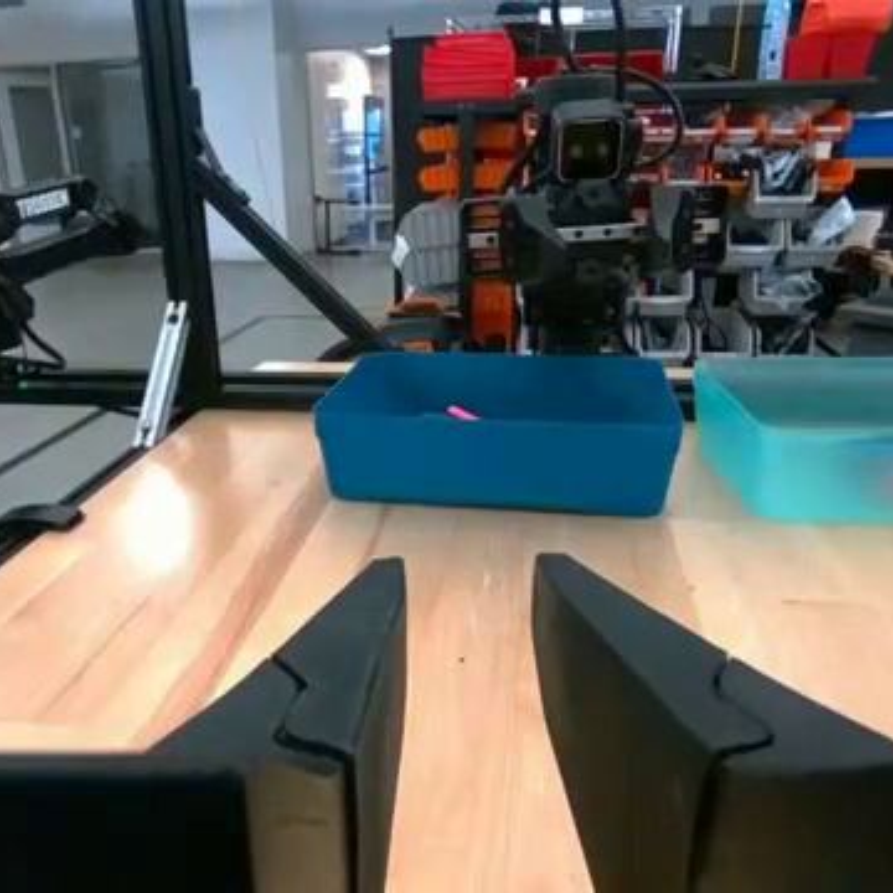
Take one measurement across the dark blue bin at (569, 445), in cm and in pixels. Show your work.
Physical size ≈ 24.2 cm
Opposite edges: (318, 427), (680, 438)
Apparent size = √((680 - 318)² + (438 - 427)²) = 362 px
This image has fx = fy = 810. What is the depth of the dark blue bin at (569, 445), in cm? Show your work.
Depth = focal length × physical size / apparent size = 810 × 24.2 / 362 = 54.1 cm
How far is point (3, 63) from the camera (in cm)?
408.0
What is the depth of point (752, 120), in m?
1.776
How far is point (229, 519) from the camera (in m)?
0.561
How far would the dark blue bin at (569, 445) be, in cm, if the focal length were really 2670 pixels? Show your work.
Depth = focal length × physical size / apparent size = 2670 × 24.2 / 362 = 178.5 cm
